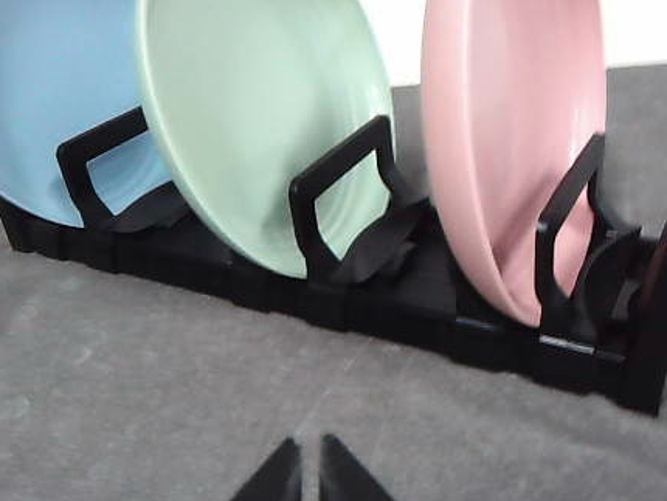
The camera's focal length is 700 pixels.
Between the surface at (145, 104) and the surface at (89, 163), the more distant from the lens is the surface at (89, 163).
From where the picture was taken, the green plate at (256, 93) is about 39.0 centimeters away.
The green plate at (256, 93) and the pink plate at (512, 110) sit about 13.7 centimeters from each other.
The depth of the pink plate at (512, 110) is 35.0 centimeters.
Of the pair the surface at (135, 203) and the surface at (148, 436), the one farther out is the surface at (135, 203).
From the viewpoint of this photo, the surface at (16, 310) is 39.8 centimeters away.
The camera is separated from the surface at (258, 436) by 29.5 centimeters.
